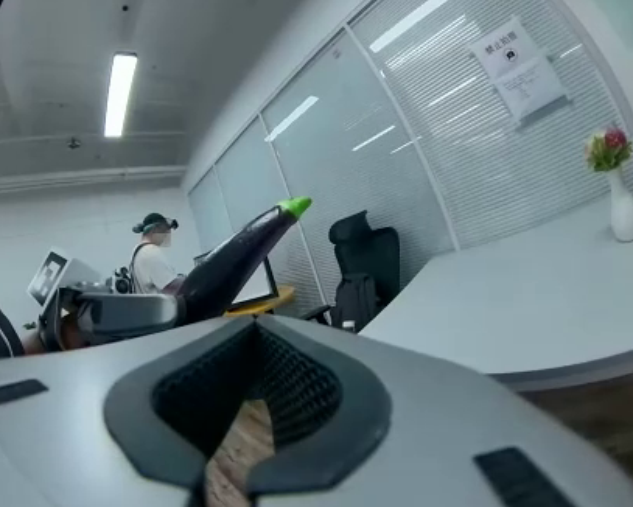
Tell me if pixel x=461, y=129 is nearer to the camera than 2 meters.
Yep
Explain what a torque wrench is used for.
A torque wrench is used to tighten bolts or nuts to a specific torque.
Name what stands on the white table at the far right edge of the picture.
A white vase with flowers
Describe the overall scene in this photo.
This is a tilted, wide-angle view of an office-like room with white walls, glass partitions with blinds and bright ceiling lights. A gripper is in the foreground, and a dark purple eggplant with a green tip is near it. Behind them are a person in a white shirt and dark headgear, a black office chair, and a white table with a vase of flowers.
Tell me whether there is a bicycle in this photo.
No, there isn't one.
